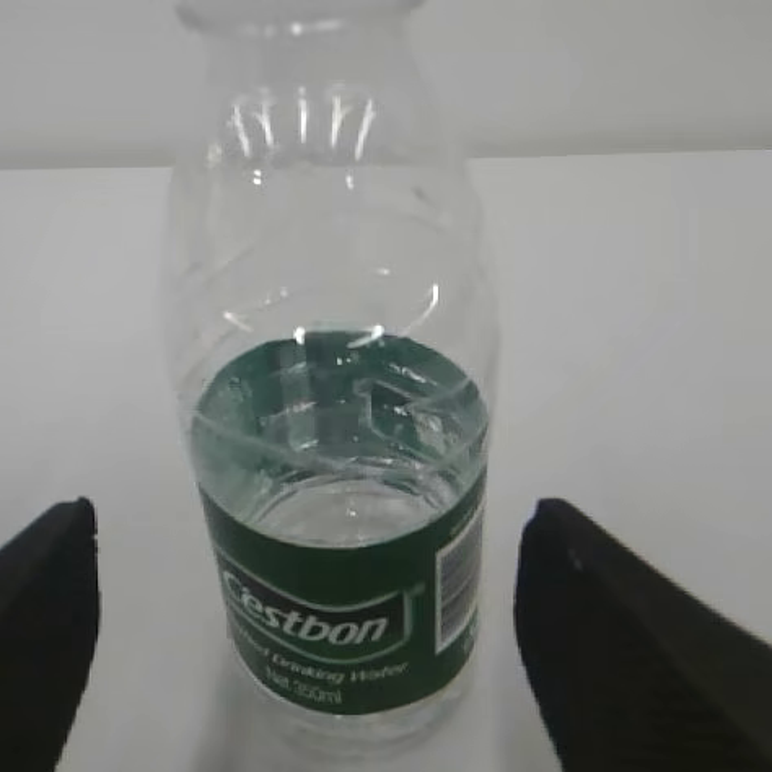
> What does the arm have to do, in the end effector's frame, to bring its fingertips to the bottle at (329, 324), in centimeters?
1.4 right / 4.3 down / 18.9 forward
